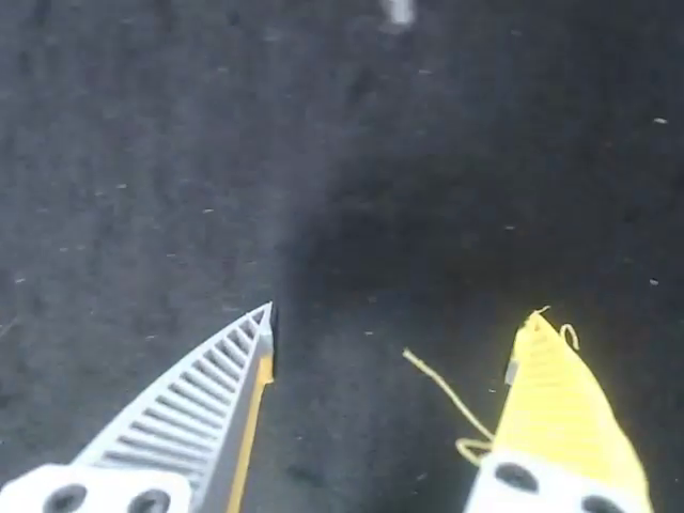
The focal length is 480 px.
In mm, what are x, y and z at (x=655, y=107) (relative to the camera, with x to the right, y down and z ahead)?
(83, -36, 124)

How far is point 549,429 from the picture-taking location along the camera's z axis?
3.50 inches

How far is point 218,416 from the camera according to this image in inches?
3.64

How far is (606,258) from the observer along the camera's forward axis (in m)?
0.136

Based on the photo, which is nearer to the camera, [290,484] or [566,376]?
[566,376]

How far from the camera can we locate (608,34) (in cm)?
11.9

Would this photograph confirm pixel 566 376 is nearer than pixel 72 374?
Yes

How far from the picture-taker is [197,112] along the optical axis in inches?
4.92

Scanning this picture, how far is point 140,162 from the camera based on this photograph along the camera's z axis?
0.129 m

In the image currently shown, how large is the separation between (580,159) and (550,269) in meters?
0.031

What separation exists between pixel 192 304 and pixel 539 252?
3.92 inches

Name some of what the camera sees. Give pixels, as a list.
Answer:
- loose yellow thread (449, 397)

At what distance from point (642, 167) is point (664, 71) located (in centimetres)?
2.4

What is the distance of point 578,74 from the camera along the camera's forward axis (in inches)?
4.81

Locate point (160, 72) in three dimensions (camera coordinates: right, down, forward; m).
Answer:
(-0.042, -0.044, 0.122)

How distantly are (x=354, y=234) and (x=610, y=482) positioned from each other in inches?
3.17

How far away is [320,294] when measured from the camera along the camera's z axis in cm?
14.0
